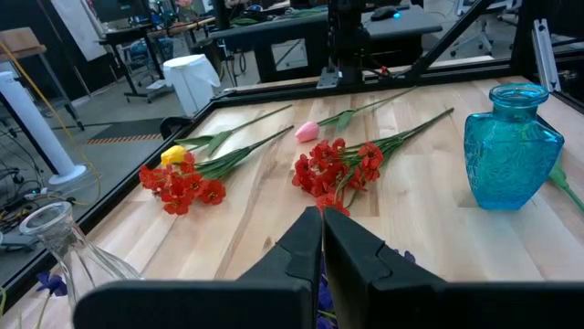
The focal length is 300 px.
### How long is the blue vase in reality?
Along its longest axis, the blue vase measures 129mm.

### Does the blue vase or the pink tulip at (307, 132) sit farther from the camera?
Depth comparison of the blue vase and the pink tulip at (307, 132): the farther is the pink tulip.

